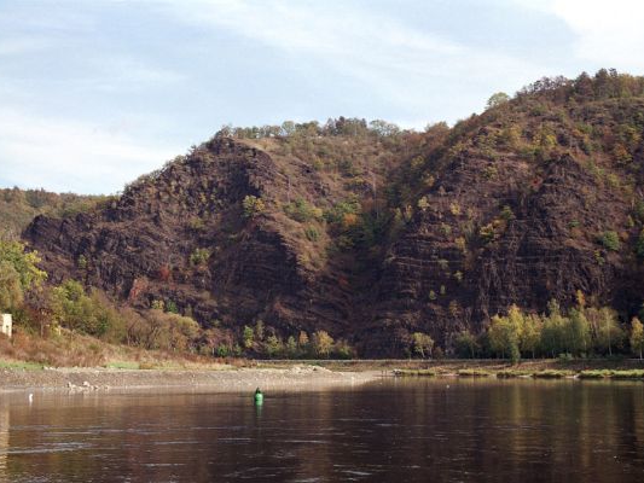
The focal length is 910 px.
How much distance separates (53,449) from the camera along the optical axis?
3806cm

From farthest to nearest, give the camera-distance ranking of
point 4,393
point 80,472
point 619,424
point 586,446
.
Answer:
1. point 4,393
2. point 619,424
3. point 586,446
4. point 80,472

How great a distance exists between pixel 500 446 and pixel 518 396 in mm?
36307

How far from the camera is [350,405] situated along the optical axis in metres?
67.5

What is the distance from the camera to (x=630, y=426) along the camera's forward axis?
48.0 metres

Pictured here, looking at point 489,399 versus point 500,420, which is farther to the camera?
point 489,399

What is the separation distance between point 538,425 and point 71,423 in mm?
25340

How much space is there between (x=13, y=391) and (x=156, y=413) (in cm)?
2114

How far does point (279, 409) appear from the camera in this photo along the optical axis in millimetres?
62128

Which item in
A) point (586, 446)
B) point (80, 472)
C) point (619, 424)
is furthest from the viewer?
point (619, 424)

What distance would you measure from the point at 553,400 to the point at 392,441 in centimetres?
3139

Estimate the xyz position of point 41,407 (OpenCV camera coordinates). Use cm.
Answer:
(-1819, 1078, 5895)

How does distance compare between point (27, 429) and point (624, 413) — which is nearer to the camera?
point (27, 429)

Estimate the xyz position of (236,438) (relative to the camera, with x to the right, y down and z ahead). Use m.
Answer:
(-4.10, 9.45, 43.36)

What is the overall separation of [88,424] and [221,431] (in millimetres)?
7486

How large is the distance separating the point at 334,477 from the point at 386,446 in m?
9.32

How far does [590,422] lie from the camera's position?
5090 centimetres

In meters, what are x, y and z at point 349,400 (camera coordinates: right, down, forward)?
(2.26, 12.93, 73.67)

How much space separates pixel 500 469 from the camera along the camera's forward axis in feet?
110

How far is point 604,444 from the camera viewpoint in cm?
4027

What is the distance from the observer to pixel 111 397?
71.1 meters

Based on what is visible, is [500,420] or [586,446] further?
[500,420]

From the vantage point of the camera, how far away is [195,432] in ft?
150
